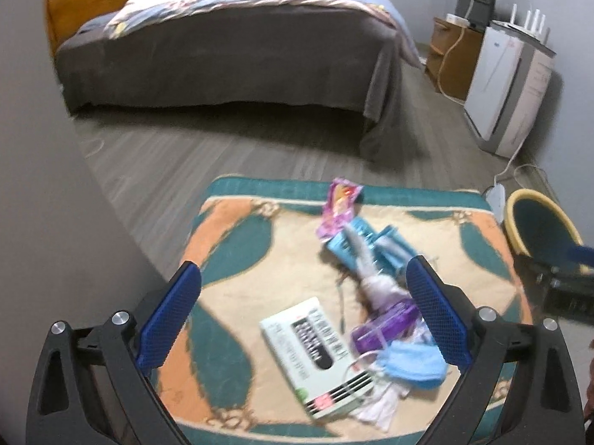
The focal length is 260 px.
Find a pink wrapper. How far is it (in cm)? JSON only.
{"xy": [339, 205], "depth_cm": 37.2}
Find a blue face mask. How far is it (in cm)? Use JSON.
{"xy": [414, 364], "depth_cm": 20.8}
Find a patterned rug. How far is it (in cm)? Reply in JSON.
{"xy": [236, 291], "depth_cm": 29.2}
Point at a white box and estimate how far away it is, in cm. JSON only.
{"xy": [318, 350], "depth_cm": 23.0}
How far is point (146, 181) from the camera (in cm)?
74.4
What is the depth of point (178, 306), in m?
0.08
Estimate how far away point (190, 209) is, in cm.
67.7
